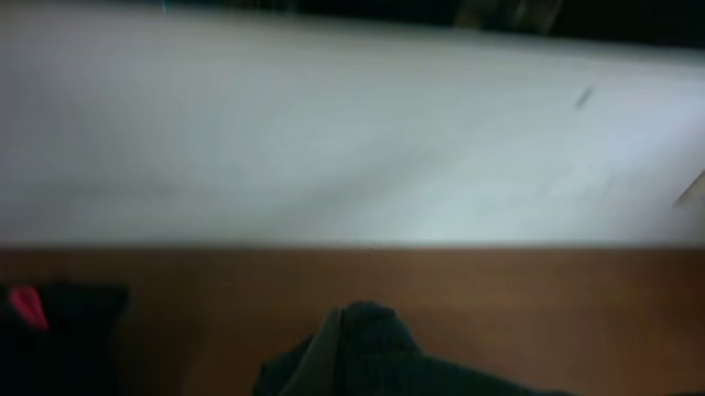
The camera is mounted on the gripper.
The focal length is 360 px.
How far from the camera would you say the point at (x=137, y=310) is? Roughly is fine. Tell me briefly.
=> Estimated at 21 inches.
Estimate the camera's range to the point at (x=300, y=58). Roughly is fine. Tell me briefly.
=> About 18 inches from the camera.
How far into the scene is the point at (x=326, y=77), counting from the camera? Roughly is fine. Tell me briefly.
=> Around 19 inches.
